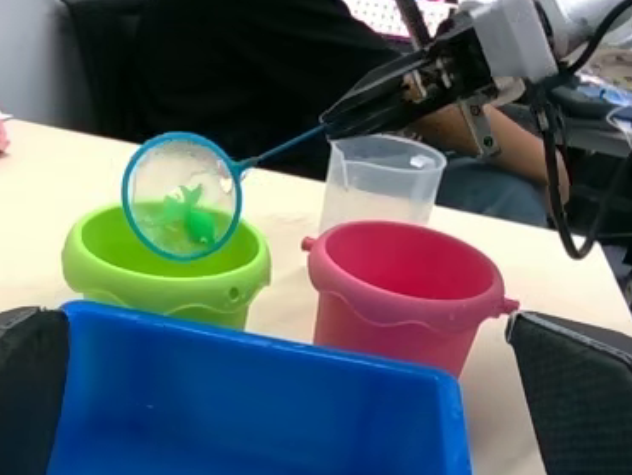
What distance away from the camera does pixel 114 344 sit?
32.4 cm

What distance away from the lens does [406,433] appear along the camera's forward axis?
0.32 meters

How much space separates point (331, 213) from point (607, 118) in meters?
0.90

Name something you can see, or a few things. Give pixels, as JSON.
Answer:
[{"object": "clear cup", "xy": [384, 181]}]

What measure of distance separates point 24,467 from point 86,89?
3.792ft

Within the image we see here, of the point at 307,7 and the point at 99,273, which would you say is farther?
the point at 307,7

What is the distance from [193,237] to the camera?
38.2 cm

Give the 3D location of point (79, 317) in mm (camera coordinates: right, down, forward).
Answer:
(-118, 40, 322)

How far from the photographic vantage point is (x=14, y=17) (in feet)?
3.08

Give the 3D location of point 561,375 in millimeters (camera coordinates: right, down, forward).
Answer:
(32, 18, 89)

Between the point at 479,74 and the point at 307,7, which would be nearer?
the point at 479,74

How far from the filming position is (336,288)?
376 millimetres

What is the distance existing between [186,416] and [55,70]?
0.87 metres

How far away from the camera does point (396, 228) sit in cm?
43.1

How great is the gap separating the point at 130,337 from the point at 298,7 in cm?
75.1

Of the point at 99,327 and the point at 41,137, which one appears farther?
the point at 41,137

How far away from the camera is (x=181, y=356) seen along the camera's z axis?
32.3 centimetres

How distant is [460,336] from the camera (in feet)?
1.22
